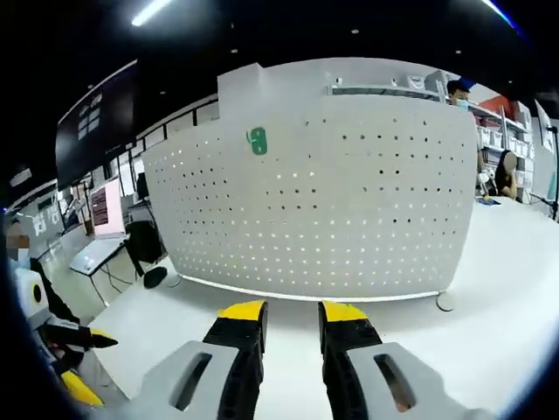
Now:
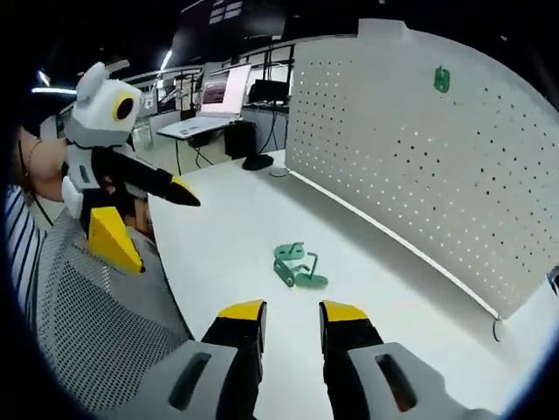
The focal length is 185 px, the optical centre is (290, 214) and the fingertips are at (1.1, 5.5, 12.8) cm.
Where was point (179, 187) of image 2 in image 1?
[99, 336]
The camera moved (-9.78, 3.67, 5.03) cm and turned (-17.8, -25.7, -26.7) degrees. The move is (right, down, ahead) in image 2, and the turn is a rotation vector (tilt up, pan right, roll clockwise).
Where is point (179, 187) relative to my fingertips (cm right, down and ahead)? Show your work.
Same point in image 1: (99, 336)
Lens distortion: too large to triangulate
Depth by eye ≈ 18.3 cm
Right of the camera ≈ -12.7 cm
Down from the camera ≈ -3.1 cm
From the fingertips = (right, down, depth) - fingertips = (-12.7, -3.1, 18.3) - (1.1, 5.5, 12.8) = (-13.8, -8.6, 5.5) cm
Would closing now pinch that exact spot? no
